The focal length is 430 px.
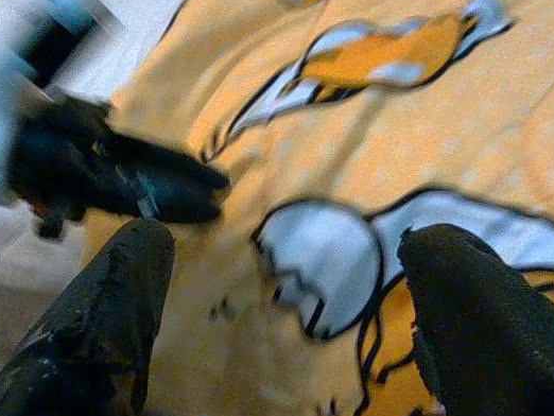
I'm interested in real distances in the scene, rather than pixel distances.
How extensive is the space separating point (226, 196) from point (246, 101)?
0.085 meters

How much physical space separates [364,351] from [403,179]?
11.7 centimetres

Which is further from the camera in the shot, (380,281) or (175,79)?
(175,79)

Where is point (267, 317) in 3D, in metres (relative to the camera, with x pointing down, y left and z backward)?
(0.080, 0.007, -0.312)

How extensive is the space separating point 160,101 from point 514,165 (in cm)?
26.5

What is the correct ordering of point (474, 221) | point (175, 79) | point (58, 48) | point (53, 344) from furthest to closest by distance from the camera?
1. point (175, 79)
2. point (474, 221)
3. point (58, 48)
4. point (53, 344)

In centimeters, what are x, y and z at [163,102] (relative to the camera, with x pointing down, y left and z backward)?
(-8.8, 9.4, -35.1)

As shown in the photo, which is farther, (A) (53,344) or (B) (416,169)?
(B) (416,169)

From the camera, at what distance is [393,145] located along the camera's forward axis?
0.292 meters

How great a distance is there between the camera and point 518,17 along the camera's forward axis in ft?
1.129

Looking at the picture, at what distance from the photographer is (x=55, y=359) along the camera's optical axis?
58 millimetres

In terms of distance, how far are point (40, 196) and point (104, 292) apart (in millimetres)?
194

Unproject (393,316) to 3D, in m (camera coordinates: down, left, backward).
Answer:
(0.071, -0.075, -0.283)

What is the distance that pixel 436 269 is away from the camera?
88mm

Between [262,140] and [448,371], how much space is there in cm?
23.8

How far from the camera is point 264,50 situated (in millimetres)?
371

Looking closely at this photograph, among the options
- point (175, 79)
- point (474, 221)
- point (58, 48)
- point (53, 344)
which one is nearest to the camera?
point (53, 344)

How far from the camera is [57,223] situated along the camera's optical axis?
0.823 ft

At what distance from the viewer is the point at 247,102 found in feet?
1.109

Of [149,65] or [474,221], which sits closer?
[474,221]

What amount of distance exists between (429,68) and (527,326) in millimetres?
292

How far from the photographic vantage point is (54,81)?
23.4 cm

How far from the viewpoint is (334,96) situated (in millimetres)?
310
